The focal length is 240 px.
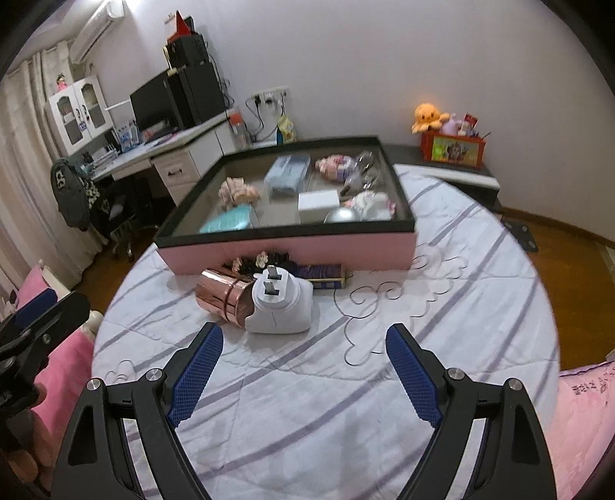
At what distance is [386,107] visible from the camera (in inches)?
40.79

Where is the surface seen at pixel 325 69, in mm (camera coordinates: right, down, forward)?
(121, -1049, 957)

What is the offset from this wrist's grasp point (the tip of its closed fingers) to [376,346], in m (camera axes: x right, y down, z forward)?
(0.057, 0.030, 0.045)

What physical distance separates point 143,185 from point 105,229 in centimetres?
48.2

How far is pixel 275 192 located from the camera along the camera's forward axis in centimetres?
33.9

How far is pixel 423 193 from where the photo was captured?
0.30 meters

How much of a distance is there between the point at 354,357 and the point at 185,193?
52.02 inches

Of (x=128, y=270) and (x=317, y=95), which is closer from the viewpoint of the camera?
(x=317, y=95)

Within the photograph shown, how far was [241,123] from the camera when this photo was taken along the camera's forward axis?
4.047 feet

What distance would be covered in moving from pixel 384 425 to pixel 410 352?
9.0cm

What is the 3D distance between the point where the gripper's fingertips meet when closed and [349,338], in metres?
0.07

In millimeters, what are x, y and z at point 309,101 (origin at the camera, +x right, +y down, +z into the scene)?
(41, -927, 1132)

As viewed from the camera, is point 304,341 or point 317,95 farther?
point 317,95

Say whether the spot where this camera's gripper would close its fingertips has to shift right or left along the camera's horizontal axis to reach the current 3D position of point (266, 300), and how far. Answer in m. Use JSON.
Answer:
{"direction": "left", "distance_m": 0.028}

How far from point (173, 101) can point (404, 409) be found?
4.935 ft

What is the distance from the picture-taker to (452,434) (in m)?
0.04

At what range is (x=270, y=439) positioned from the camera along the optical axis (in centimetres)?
13.7

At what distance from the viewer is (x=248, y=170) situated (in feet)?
1.32

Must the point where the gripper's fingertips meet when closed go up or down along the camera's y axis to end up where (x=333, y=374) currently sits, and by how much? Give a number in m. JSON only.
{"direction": "down", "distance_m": 0.049}

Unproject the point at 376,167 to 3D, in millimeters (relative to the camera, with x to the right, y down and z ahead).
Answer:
(114, -149, 337)

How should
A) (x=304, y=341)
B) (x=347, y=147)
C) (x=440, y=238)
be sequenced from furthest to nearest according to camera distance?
(x=347, y=147) → (x=440, y=238) → (x=304, y=341)

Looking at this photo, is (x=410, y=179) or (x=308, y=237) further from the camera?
(x=410, y=179)

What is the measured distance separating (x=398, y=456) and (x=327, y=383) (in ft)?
0.26

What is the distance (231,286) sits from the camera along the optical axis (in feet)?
0.64

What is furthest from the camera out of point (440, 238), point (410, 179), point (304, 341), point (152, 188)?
point (152, 188)

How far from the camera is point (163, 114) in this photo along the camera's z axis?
1.19 m

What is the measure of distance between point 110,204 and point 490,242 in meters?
2.08
